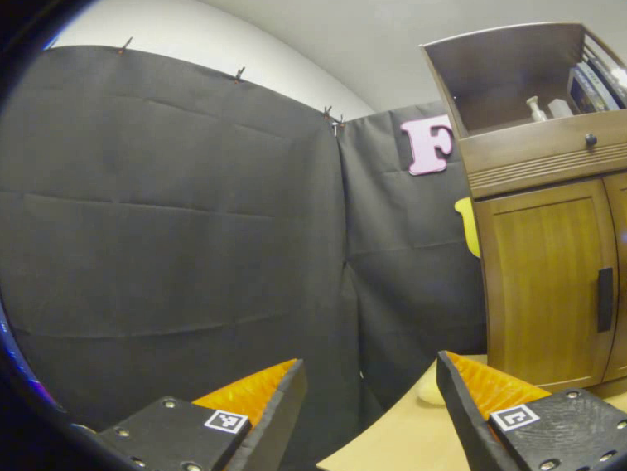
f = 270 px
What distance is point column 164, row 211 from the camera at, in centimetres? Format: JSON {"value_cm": 89.9}
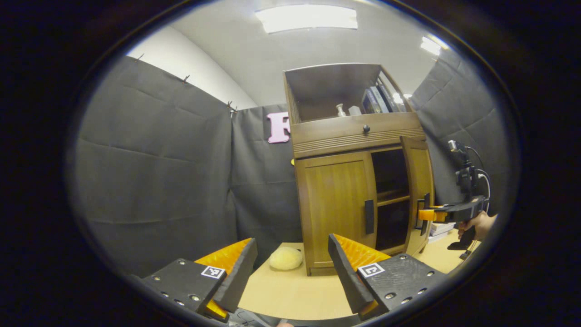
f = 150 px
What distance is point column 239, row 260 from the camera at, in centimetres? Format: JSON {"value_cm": 8.9}
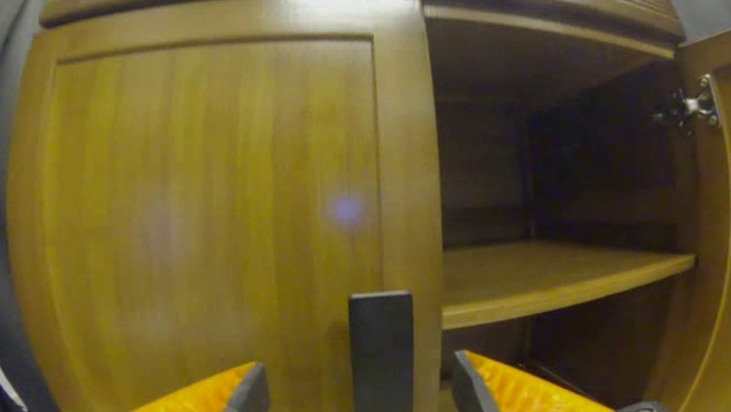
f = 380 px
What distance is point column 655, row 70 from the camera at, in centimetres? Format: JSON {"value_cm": 33.3}
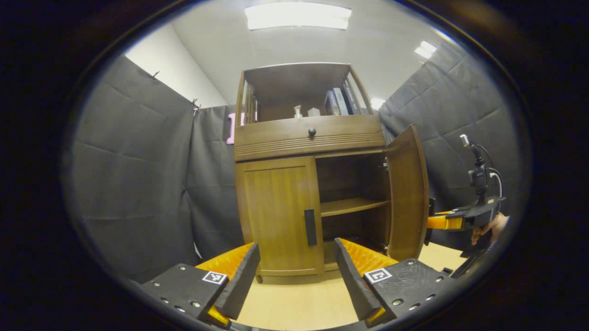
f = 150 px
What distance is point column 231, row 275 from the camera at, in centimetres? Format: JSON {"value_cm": 6.9}
